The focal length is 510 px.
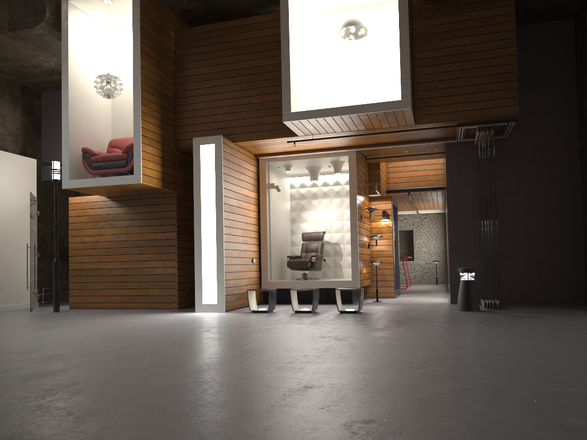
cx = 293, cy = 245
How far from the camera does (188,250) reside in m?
10.0

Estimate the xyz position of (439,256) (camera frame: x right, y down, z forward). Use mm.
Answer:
(5369, 404, 18612)

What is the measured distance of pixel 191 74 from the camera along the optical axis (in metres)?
9.62

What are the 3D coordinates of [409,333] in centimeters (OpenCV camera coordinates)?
(128, 97, 558)

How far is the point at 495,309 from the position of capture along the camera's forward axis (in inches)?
321

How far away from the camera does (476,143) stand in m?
8.82

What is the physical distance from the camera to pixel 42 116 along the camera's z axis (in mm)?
12186

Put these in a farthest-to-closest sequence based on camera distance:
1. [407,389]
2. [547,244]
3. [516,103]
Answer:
[547,244] → [516,103] → [407,389]

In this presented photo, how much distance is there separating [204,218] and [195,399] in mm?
6154

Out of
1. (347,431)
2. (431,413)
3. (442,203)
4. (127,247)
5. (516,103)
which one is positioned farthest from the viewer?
(442,203)

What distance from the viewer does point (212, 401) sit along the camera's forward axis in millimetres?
2923

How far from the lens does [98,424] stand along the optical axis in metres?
2.55

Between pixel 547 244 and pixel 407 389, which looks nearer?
pixel 407 389

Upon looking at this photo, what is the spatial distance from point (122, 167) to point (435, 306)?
237 inches

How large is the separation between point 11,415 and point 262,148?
7.70m

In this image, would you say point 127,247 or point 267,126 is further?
point 127,247

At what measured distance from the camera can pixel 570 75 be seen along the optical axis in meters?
9.03

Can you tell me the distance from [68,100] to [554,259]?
9.06 m

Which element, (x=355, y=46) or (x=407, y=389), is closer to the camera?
(x=407, y=389)

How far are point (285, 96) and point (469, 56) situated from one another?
3034 millimetres

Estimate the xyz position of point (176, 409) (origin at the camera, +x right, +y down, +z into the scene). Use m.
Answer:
(-0.64, 0.90, 2.78)

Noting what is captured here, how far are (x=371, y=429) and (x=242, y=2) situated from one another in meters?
9.08

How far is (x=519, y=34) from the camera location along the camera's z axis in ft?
30.5
